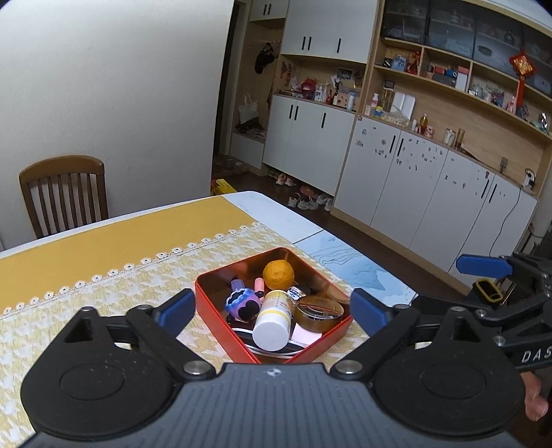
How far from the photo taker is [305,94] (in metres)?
2.501

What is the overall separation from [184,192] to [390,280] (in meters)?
1.252

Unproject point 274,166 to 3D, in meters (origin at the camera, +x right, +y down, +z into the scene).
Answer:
(0.006, -0.702, 2.795)

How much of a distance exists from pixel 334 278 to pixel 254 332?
0.262 metres

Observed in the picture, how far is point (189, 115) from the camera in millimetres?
1225

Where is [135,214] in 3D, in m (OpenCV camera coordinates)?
(-0.342, -0.038, 0.578)

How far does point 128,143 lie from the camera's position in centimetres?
105.7

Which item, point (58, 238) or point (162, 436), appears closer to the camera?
point (162, 436)

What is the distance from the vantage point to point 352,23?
5.317 feet

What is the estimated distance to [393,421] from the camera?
0.037 m

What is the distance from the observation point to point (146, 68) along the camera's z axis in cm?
92.0

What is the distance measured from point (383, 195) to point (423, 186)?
0.366m

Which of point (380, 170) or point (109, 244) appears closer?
point (109, 244)

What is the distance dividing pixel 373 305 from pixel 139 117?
4.219ft

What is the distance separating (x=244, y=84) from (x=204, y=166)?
200.5 cm

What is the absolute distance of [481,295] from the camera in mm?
1233

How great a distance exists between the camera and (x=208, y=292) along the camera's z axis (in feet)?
1.311

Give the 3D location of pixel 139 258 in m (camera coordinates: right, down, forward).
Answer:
(-0.261, 0.057, 0.455)

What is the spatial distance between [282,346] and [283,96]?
2601mm

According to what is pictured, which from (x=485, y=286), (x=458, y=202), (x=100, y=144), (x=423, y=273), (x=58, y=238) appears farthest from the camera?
(x=423, y=273)

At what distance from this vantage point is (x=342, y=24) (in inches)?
66.28

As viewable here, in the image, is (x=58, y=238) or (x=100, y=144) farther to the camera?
(x=100, y=144)

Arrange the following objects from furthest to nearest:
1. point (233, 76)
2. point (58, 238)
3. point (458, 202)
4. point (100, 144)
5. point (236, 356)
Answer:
point (233, 76), point (458, 202), point (100, 144), point (58, 238), point (236, 356)
